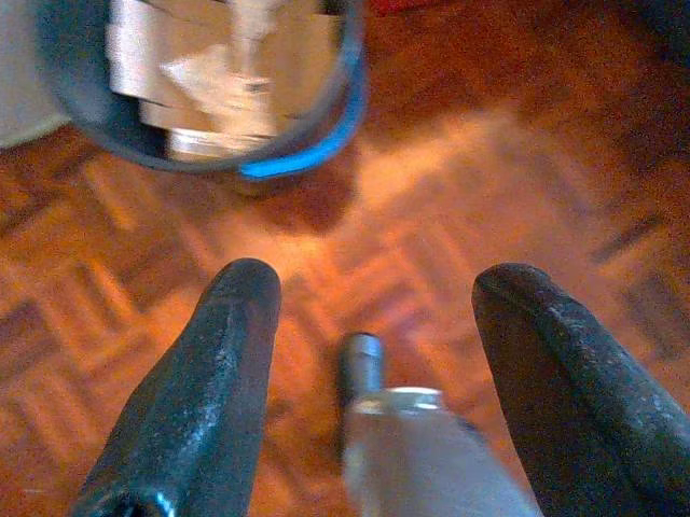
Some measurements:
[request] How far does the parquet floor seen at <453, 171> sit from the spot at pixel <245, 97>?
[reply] 12.5 inches
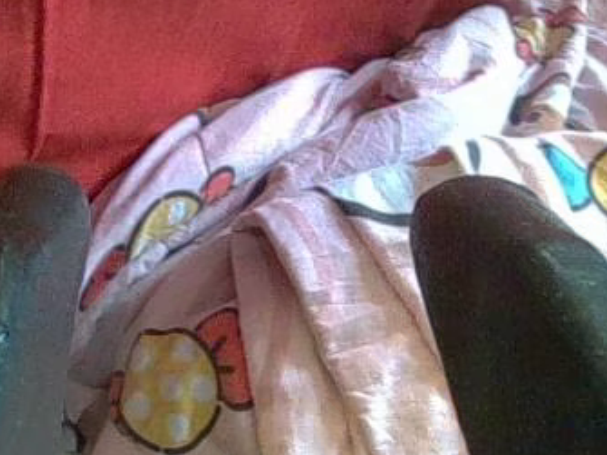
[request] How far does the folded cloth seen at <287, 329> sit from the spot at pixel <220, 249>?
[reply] 2.9 inches
